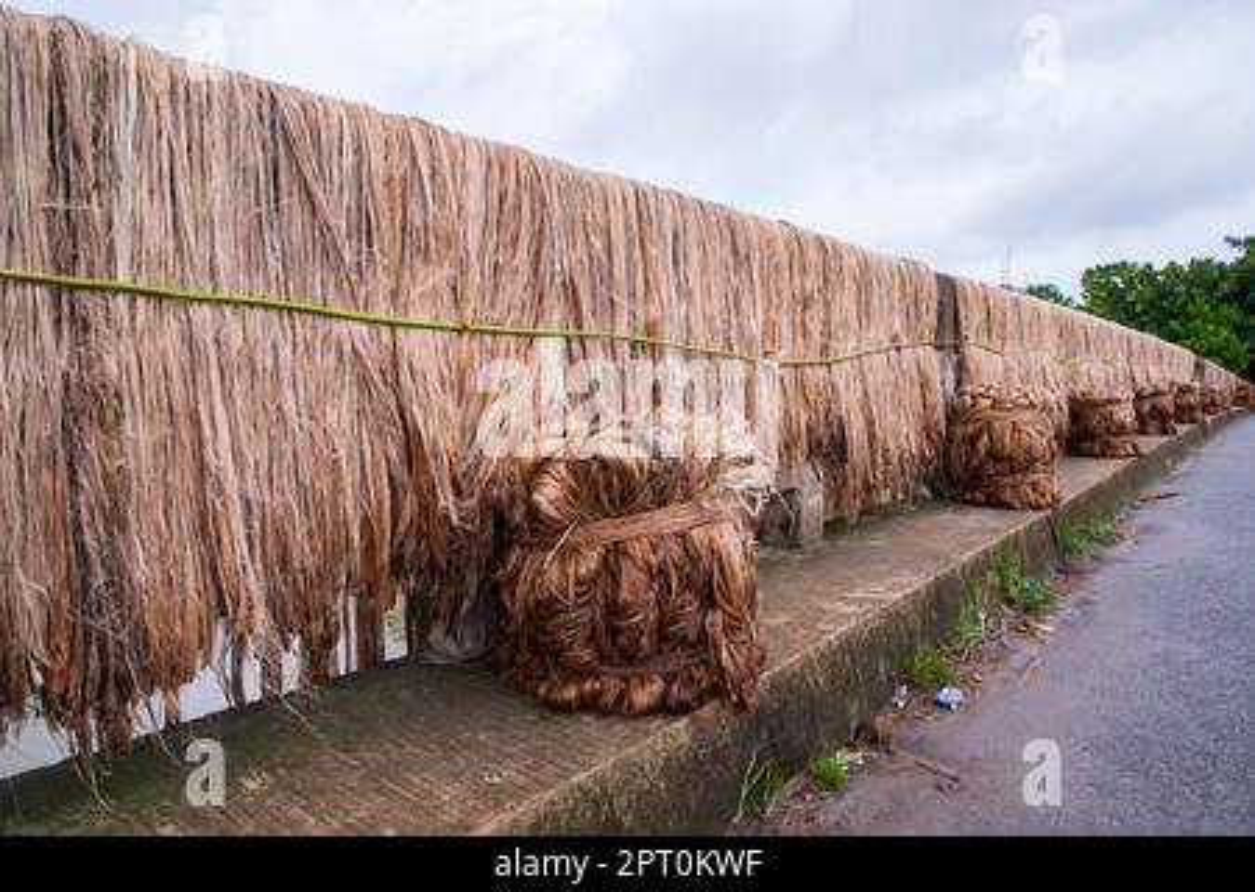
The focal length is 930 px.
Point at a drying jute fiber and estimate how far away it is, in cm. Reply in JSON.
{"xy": [1002, 450], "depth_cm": 393.2}
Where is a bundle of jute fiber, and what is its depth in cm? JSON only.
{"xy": [631, 586], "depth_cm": 182.7}
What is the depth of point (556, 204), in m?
2.147
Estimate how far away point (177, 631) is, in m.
1.647
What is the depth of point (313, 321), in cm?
180.7
